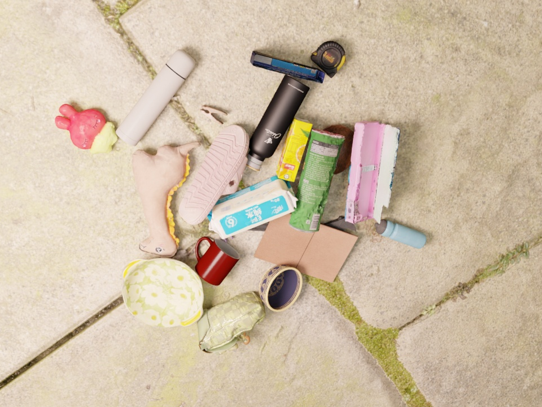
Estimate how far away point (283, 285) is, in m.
1.21
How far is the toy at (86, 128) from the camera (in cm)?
110.3
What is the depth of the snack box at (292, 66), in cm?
107.9
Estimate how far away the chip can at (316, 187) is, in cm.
113.5
